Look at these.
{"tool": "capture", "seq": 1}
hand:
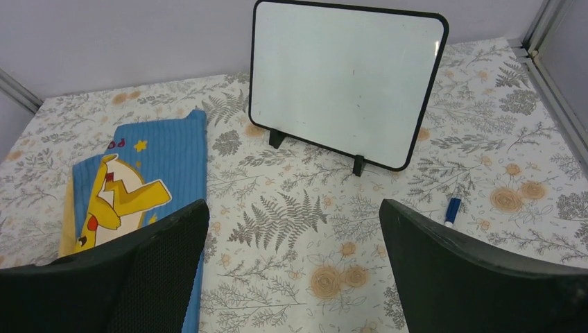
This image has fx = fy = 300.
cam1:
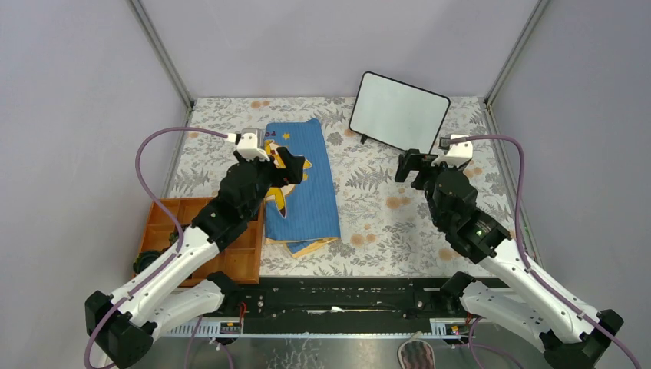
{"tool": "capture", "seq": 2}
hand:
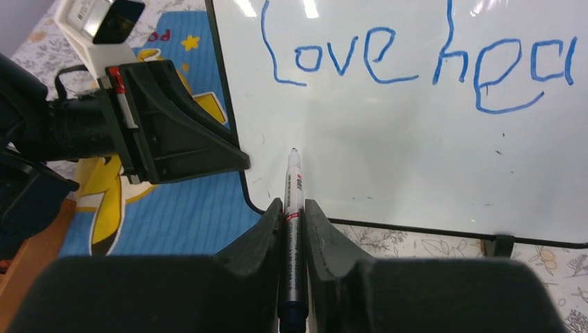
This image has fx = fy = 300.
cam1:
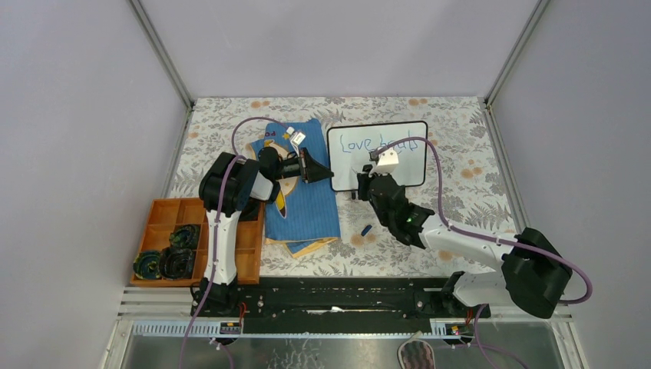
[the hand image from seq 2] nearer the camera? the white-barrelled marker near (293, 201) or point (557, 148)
It looks like the white-barrelled marker near (293, 201) is nearer.
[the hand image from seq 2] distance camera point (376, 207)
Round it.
I'd estimate 26 cm.
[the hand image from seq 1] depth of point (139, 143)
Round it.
Roughly 59 cm from the viewpoint.
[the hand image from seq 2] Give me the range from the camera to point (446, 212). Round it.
It's roughly 24 cm from the lens.
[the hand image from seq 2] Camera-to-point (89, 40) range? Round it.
Around 22 cm.
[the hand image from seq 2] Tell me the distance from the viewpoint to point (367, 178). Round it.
Roughly 25 cm.
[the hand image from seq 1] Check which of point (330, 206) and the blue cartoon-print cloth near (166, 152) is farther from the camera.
I'd go with the blue cartoon-print cloth near (166, 152).
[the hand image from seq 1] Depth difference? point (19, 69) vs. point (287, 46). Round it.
by 24 cm
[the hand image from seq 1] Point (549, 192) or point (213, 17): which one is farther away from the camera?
Point (213, 17) is more distant.
